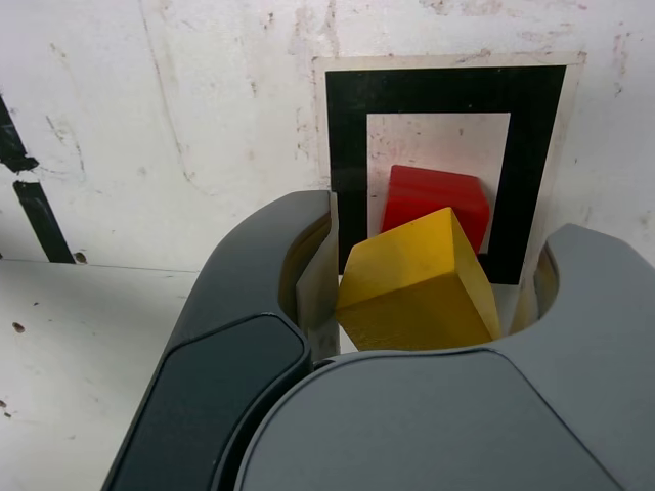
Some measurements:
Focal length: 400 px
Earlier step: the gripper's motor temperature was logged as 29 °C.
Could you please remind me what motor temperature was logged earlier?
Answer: It was 29 °C.
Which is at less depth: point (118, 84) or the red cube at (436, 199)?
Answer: the red cube at (436, 199)
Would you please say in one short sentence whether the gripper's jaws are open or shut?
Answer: The gripper's jaws are open.
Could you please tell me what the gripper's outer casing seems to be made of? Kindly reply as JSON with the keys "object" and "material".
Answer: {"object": "gripper casing", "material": "plastic"}
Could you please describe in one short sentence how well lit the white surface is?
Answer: The white surface is lit well enough for its marks and stains to be seen clearly.
